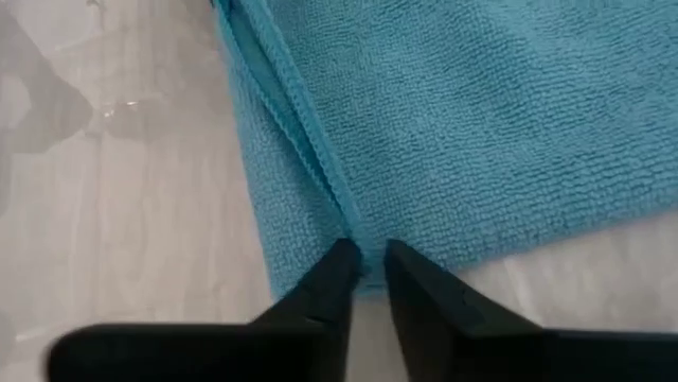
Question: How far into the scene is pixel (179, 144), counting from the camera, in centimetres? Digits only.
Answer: 14.9

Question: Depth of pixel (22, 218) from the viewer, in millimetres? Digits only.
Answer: 157

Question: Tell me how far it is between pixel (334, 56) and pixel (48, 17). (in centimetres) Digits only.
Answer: 17.8

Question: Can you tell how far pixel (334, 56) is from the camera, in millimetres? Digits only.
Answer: 136

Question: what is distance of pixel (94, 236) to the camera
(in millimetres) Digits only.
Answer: 146

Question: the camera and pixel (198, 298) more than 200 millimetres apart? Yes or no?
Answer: No

